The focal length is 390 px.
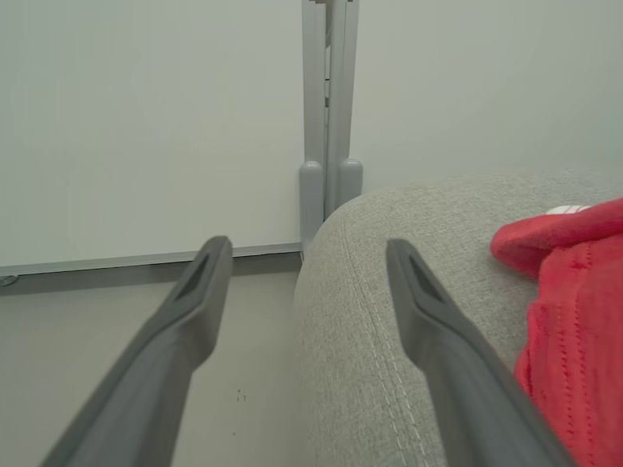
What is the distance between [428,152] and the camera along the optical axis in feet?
2.13

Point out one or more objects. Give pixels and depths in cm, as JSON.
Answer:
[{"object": "jersey", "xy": [621, 313], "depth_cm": 12.6}]

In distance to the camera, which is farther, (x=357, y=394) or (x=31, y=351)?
(x=31, y=351)

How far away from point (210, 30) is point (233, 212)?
28.4 cm

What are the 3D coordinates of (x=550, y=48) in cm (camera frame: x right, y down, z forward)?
(36.1, -28.0, 58.2)

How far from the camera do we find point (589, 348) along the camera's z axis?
12.7 centimetres

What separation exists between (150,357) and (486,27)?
64.5 cm

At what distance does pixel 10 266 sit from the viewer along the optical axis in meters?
0.65

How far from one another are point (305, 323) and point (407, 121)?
44.0 cm

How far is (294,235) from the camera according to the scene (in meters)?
0.70

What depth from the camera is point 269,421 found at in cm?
50.4

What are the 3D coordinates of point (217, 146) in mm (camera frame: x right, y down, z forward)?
(-147, -136, 592)

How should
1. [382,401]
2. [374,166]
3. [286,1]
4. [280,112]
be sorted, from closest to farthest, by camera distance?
[382,401]
[286,1]
[280,112]
[374,166]

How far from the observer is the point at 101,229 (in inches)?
25.00

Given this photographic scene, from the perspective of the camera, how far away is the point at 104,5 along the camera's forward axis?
47.0 centimetres

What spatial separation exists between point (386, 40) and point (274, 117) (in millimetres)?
196

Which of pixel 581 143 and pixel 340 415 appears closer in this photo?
pixel 340 415

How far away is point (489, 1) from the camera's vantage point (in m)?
0.54
